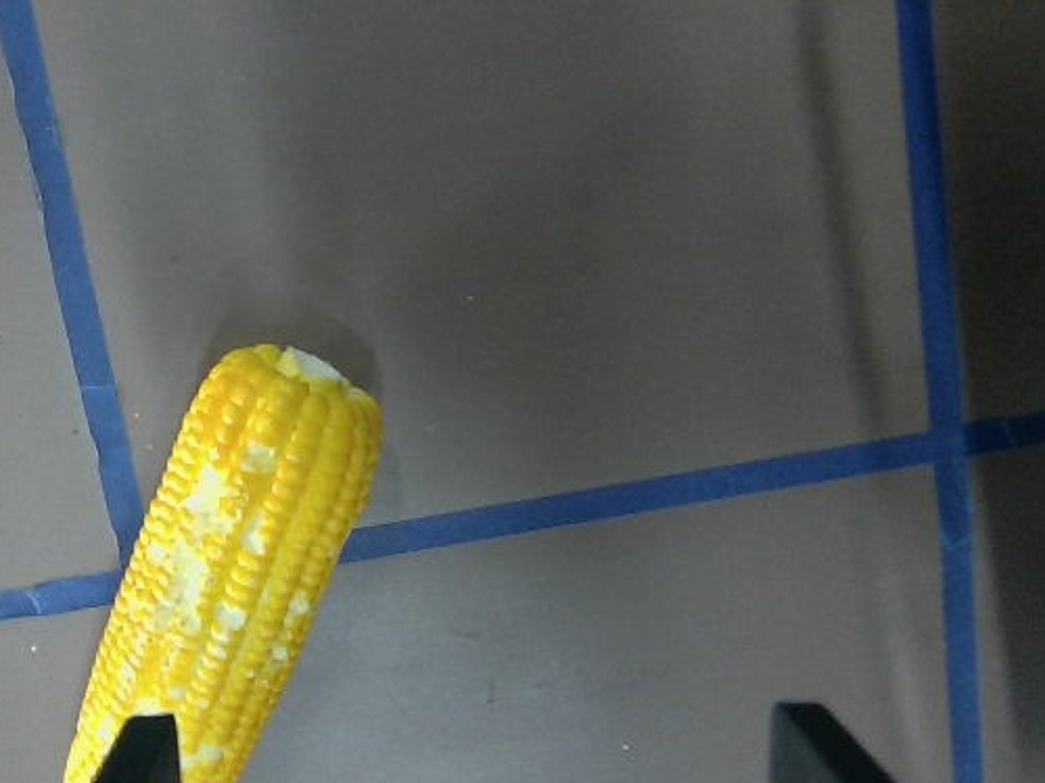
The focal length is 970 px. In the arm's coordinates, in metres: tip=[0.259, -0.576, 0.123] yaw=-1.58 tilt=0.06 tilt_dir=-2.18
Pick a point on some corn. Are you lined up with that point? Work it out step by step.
Corn: at (258, 504)
Spot straight below the gripper: (414, 514)
Error right in the picture: about -0.040 m
Error up in the picture: about 0.020 m
Picture right, in the arm's axes = (cos(yaw), sin(yaw)) = (cos(-1.58), sin(-1.58)) = (-0.009, -1.000)
Picture up, in the arm's axes = (-sin(yaw), cos(yaw)) = (1.000, -0.009)
Move = error right * picture right + error up * picture up = -0.040 * (-0.009, -1.000) + 0.020 * (1.000, -0.009) = (0.020, 0.040) m
Goal = tip + move = (0.259, -0.576) + (0.020, 0.040) = (0.279, -0.536) m
Distance to move = sqrt(0.020^2 + 0.040^2) = 0.045 m
Lined up (within 0.02 m)? 0.045 >= 0.02, so no
